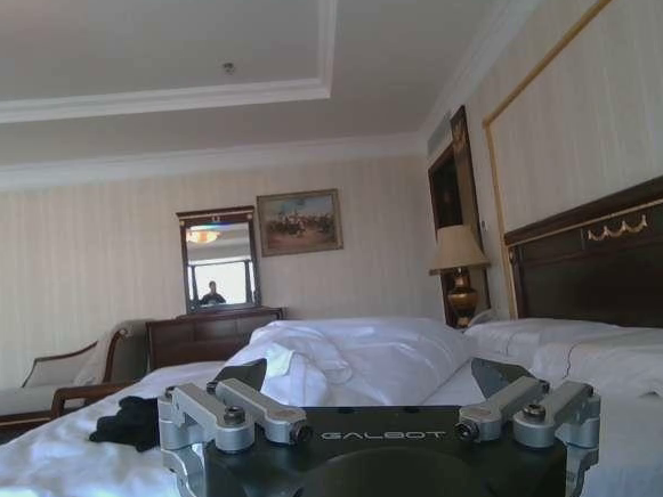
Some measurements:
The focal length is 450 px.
What's the distance to the spot at [566, 7] from the camera position? Tell me briefly.

Looks like 2.08 meters.

Give the 3D distance separating the spot at [444, 361] and the bed @ [617, 361]. Tell me briefly.

Roughly 0.49 meters in a straight line.

Please tell me the depth of the bed @ [617, 361] as seen from the camera. Tell me briefly.

1.18 meters, roughly.

What's the distance from my viewpoint to the spot at [418, 149]? Tell me briefly.

The camera is 4.67 meters from the spot at [418, 149].

whats closer to the camera the spot at [621, 279] or the spot at [100, 217]
Tell me briefly.

It's the spot at [621, 279].

The spot at [418, 195] or the spot at [444, 361]: which one is nearer the camera? Tell me briefly.

The nearer one is the spot at [444, 361].

